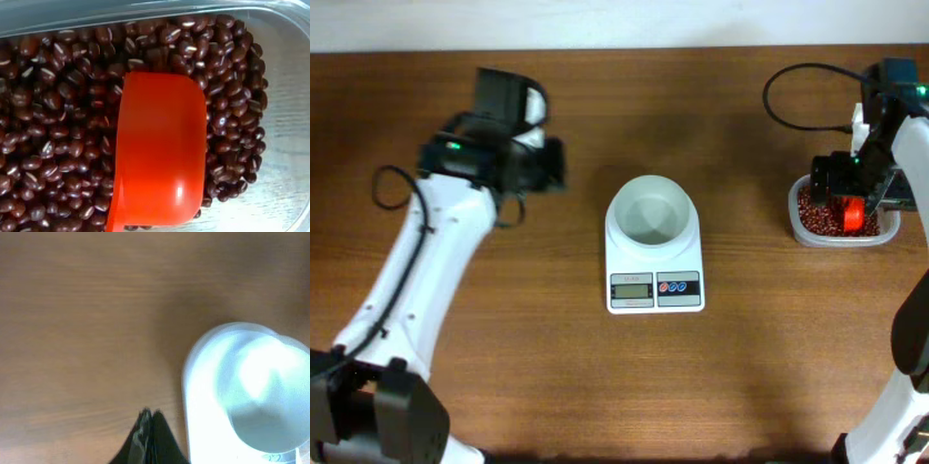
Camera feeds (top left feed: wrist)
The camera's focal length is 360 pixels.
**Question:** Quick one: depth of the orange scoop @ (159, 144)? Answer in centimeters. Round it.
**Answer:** 12 centimeters

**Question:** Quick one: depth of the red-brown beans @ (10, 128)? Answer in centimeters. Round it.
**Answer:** 12 centimeters

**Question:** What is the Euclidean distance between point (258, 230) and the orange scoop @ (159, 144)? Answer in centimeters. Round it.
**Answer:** 14 centimeters

